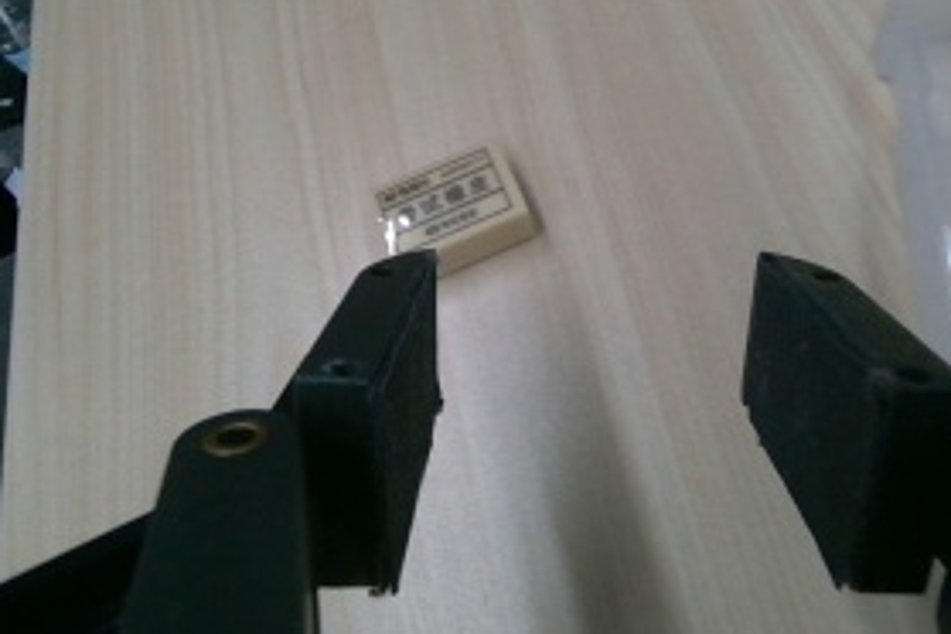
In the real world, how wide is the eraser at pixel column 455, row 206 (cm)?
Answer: 3.2 centimeters
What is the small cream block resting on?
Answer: It is resting on a pale surface with a wood grain.
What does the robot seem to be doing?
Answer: It seems to be reaching with an open gripper to pick up a small object.
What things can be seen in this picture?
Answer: Black gripper jaws, a small cream block with printing, a wood-grain surface
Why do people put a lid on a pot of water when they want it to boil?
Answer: The lid keeps heat in, so the water boils sooner.
